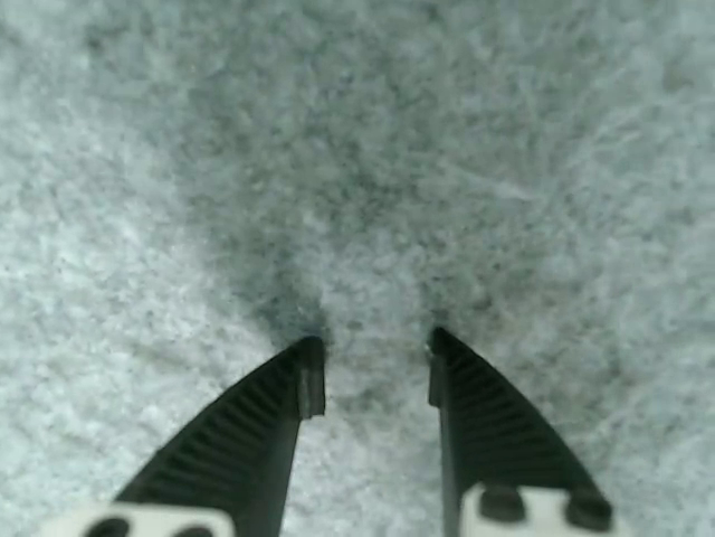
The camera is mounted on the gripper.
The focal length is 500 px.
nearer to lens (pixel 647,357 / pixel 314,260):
pixel 314,260
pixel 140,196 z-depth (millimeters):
88
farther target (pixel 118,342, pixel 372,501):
pixel 372,501
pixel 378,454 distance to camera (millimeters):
139
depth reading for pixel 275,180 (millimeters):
88
